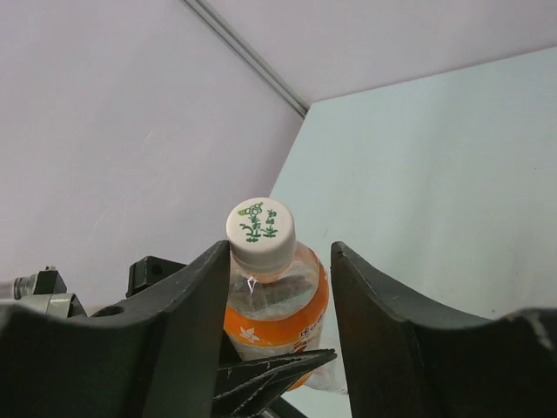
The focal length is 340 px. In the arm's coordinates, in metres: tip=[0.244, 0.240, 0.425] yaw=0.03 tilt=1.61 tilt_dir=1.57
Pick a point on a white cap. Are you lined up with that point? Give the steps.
White cap: at (259, 224)
Spot straight below the gripper: (279, 249)
Offset right in the image ≈ -0.003 m
Offset up in the image ≈ 0.010 m
Image right, in the arm's axes = (cos(yaw), sin(yaw)) = (cos(0.03), sin(0.03)) = (1.000, 0.030)
Image up, in the arm's axes = (-sin(yaw), cos(yaw)) = (-0.030, 1.000)
Move = offset right * image right + offset up * image up = -0.003 * (1.000, 0.030) + 0.010 * (-0.030, 1.000) = (-0.003, 0.010) m
New position = tip + move = (0.244, 0.240) + (-0.003, 0.010) = (0.241, 0.250) m
Length of the move = sqrt((-0.003)^2 + 0.010^2) = 0.010 m
Lined up (within 0.02 m)? 0.010 < 0.02, so yes
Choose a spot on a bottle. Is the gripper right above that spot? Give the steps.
Bottle: at (279, 285)
Spot straight below the gripper: (279, 249)
Offset right in the image ≈ -0.023 m
Offset up in the image ≈ 0.002 m
Image right, in the arm's axes = (cos(yaw), sin(yaw)) = (cos(0.03), sin(0.03)) = (1.000, 0.030)
Image up, in the arm's axes = (-sin(yaw), cos(yaw)) = (-0.030, 1.000)
Move = offset right * image right + offset up * image up = -0.023 * (1.000, 0.030) + 0.002 * (-0.030, 1.000) = (-0.023, 0.001) m
New position = tip + move = (0.244, 0.240) + (-0.023, 0.001) = (0.221, 0.241) m
Length of the move = sqrt((-0.023)^2 + 0.001^2) = 0.023 m
Lined up (within 0.02 m)? 0.023 >= 0.02, so no
